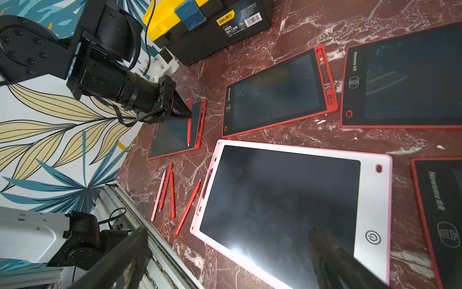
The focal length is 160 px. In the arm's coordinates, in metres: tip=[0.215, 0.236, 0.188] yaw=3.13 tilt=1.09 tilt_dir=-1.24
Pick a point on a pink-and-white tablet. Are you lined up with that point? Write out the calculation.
Pink-and-white tablet: at (275, 190)
Spot straight below the gripper: (296, 240)
Error right in the picture ~ -0.020 m
Error up in the picture ~ 0.066 m
Picture right, in the arm's axes = (cos(yaw), sin(yaw)) = (cos(3.13), sin(3.13)) = (-1.000, 0.012)
Picture up, in the arm's axes = (-sin(yaw), cos(yaw)) = (-0.012, -1.000)
Move = error right * picture right + error up * picture up = -0.020 * (-1.000, 0.012) + 0.066 * (-0.012, -1.000) = (0.019, -0.066) m
Goal = tip + move = (0.215, 0.236) + (0.019, -0.066) = (0.234, 0.170) m
Length of the move = sqrt(0.019**2 + (-0.066)**2) = 0.069 m
Lined up (within 0.02 m)? 0.069 >= 0.02, so no
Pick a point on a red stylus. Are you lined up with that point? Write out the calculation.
Red stylus: at (198, 186)
Spot straight below the gripper: (296, 240)
Error right in the picture ~ -0.187 m
Error up in the picture ~ 0.098 m
Picture right, in the arm's axes = (cos(yaw), sin(yaw)) = (cos(3.13), sin(3.13)) = (-1.000, 0.012)
Picture up, in the arm's axes = (-sin(yaw), cos(yaw)) = (-0.012, -1.000)
Move = error right * picture right + error up * picture up = -0.187 * (-1.000, 0.012) + 0.098 * (-0.012, -1.000) = (0.186, -0.100) m
Goal = tip + move = (0.215, 0.236) + (0.186, -0.100) = (0.401, 0.136) m
Length of the move = sqrt(0.186**2 + (-0.100)**2) = 0.211 m
Lined up (within 0.02 m)? 0.211 >= 0.02, so no
